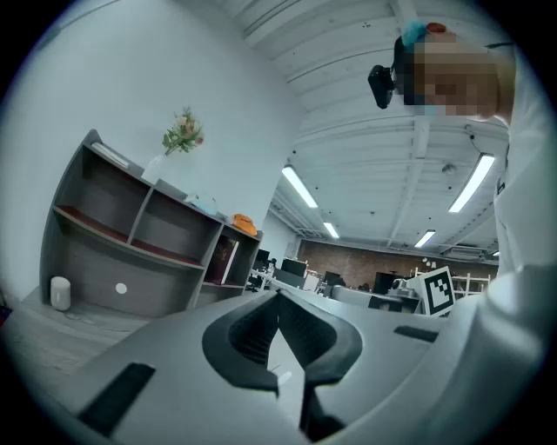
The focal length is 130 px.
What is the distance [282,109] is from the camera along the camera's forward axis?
1008 mm

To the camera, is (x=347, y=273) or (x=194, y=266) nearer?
(x=194, y=266)

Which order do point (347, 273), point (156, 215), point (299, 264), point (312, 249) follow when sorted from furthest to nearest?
point (312, 249) → point (347, 273) → point (299, 264) → point (156, 215)

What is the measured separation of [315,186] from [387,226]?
8.076 ft

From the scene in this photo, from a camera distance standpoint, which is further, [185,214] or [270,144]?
[270,144]

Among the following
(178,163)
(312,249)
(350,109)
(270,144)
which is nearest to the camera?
(178,163)

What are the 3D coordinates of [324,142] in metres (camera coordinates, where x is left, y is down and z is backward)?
(-0.668, -1.194, -1.691)

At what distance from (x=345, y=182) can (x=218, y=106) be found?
2.364 m

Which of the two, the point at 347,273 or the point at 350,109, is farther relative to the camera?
the point at 347,273

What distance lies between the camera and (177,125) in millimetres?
336

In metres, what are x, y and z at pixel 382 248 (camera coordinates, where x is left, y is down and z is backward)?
(-3.711, 0.899, -3.936)

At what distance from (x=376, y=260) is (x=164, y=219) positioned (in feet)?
18.052

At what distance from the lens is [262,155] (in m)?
0.882

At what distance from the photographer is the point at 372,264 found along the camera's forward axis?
400.9cm

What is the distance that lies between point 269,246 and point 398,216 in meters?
3.930

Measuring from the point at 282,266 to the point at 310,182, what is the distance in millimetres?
1971

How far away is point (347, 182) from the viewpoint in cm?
226.0

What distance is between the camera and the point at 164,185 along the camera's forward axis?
447 millimetres

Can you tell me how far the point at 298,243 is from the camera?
5347 millimetres

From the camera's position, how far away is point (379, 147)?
138.4cm

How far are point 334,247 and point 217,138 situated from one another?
17.140 ft

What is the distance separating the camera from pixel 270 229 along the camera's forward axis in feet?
15.134

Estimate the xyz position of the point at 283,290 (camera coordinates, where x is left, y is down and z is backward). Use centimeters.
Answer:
(-0.4, 5.7, -10.3)
